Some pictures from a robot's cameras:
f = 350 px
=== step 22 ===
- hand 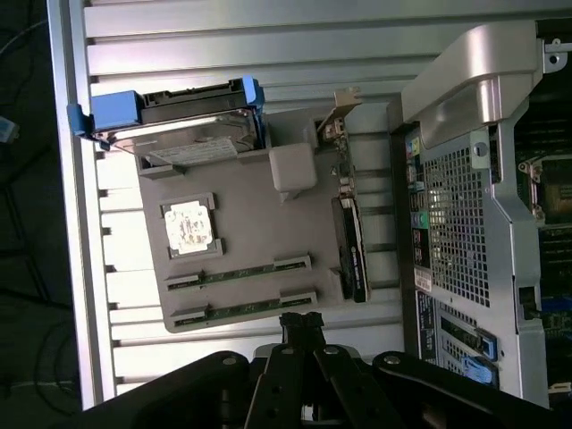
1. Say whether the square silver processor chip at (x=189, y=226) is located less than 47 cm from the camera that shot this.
yes
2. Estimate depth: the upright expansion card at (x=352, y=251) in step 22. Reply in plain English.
The upright expansion card at (x=352, y=251) in step 22 sits 29.4 cm from the camera.
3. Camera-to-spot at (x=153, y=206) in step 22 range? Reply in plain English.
The camera sees the spot at (x=153, y=206) in step 22 at a depth of 36.0 cm.
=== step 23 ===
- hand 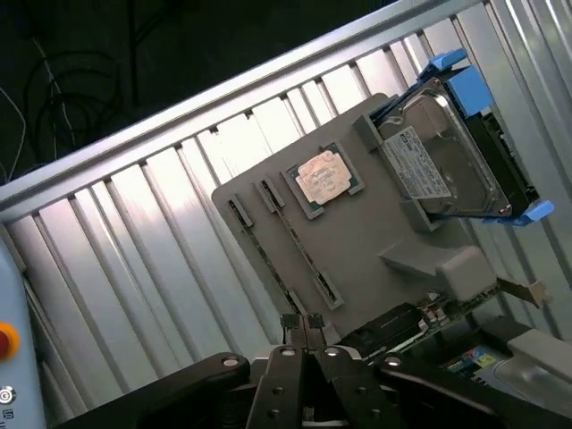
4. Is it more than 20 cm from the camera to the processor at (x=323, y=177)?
yes
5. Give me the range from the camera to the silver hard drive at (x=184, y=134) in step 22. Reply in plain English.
The z-distance from the camera to the silver hard drive at (x=184, y=134) in step 22 is 23.4 cm.
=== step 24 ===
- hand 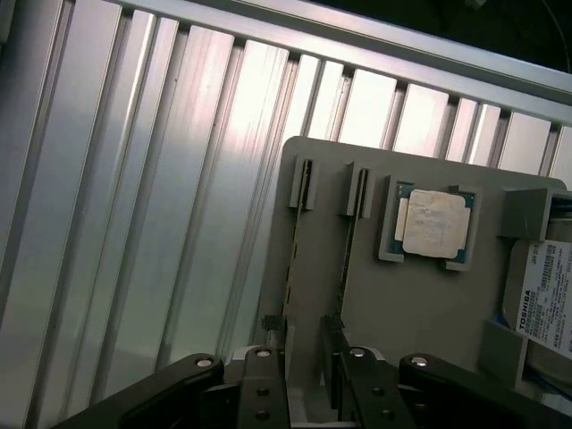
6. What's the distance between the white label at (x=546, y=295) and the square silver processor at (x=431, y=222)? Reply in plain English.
The distance from the white label at (x=546, y=295) to the square silver processor at (x=431, y=222) is 7.7 cm.
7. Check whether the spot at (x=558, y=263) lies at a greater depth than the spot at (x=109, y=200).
no
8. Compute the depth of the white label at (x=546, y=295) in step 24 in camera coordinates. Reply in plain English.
The white label at (x=546, y=295) in step 24 sits 20.7 cm from the camera.
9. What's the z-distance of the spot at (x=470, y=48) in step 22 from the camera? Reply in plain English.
Along the camera's viewing axis, the spot at (x=470, y=48) in step 22 is 21.2 cm out.
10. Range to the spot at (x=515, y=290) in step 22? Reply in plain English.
Relative to the camera, the spot at (x=515, y=290) in step 22 sits at a depth of 20.9 cm.
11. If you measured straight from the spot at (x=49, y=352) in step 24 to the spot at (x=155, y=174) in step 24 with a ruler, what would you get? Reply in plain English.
The distance of the spot at (x=49, y=352) in step 24 from the spot at (x=155, y=174) in step 24 is about 14.8 cm.
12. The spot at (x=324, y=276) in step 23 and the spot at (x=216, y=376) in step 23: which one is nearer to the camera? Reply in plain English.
Of the spot at (x=324, y=276) in step 23 and the spot at (x=216, y=376) in step 23, nearest the camera position is the spot at (x=216, y=376) in step 23.
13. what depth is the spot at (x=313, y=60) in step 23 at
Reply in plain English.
From where the picture was taken, the spot at (x=313, y=60) in step 23 is about 36.4 cm away.
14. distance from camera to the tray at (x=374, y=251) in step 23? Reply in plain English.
The tray at (x=374, y=251) in step 23 sits 35.9 cm from the camera.
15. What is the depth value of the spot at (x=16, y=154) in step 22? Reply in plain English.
The spot at (x=16, y=154) in step 22 appears at a camera distance of 115.7 cm.
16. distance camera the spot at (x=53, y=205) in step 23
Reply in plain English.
The depth of the spot at (x=53, y=205) in step 23 is 35.4 cm.
